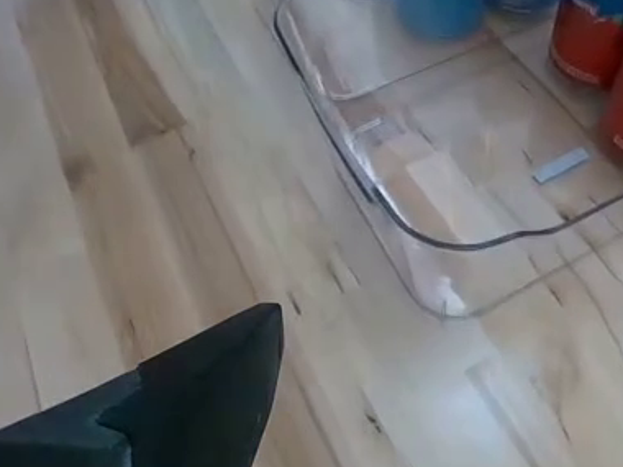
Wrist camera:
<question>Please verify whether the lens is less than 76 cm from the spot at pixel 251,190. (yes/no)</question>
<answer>yes</answer>
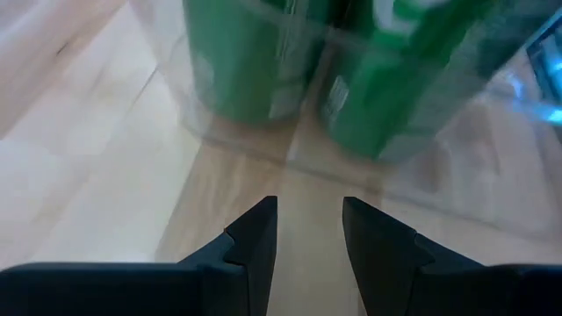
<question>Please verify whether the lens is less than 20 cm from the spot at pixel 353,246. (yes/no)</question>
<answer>yes</answer>
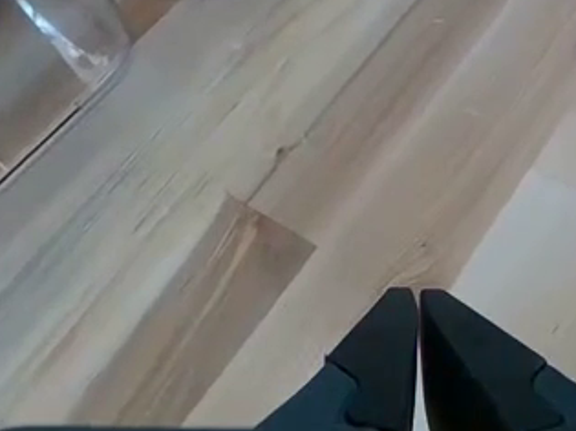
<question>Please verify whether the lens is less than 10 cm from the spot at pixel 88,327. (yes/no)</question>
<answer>no</answer>
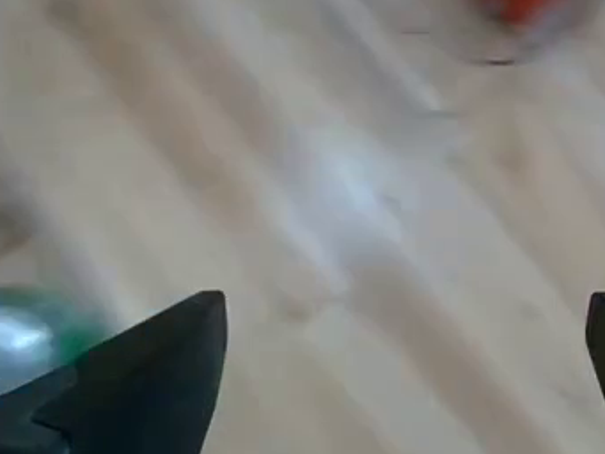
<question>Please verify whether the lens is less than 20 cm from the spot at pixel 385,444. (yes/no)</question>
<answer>no</answer>
